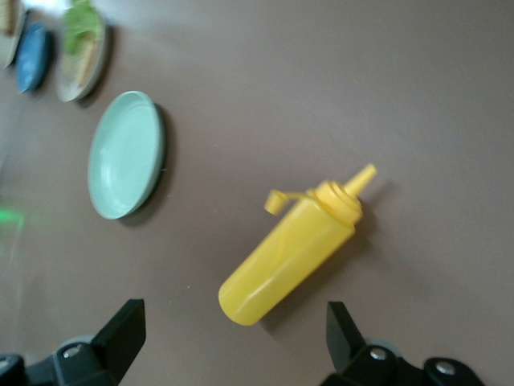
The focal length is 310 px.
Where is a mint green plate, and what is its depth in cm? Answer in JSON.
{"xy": [127, 148], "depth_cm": 49.9}
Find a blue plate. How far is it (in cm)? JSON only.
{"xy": [33, 58], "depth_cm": 85.6}
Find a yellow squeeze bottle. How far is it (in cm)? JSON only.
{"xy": [324, 217], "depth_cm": 23.6}
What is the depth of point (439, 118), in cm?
23.1
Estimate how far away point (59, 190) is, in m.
0.671
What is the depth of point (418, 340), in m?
0.221
